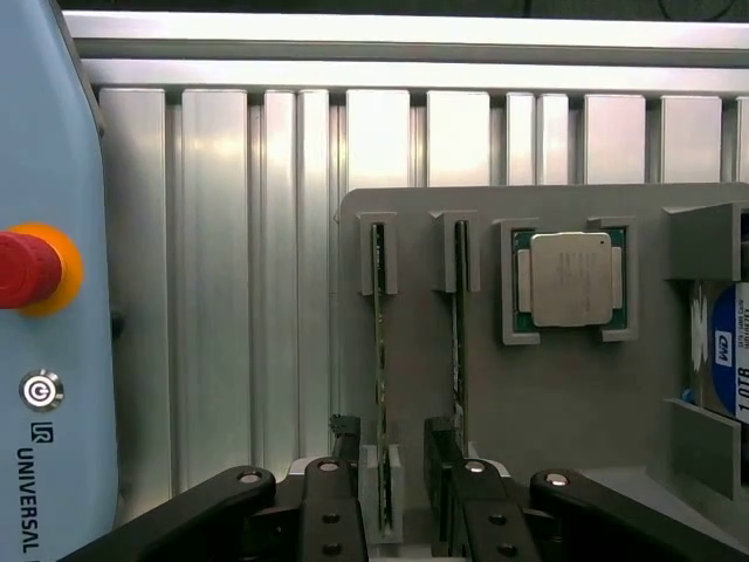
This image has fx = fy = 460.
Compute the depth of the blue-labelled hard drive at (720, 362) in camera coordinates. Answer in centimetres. Its depth is about 20.4cm.
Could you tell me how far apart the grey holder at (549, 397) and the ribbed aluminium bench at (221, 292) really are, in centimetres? ~16.9cm
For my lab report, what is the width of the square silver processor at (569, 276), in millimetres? About 38mm.
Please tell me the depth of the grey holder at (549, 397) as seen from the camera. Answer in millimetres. That's 225mm.
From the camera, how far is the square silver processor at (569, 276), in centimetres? Somewhere near 21.0cm.
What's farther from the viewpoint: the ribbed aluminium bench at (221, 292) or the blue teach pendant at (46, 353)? Looks like the ribbed aluminium bench.
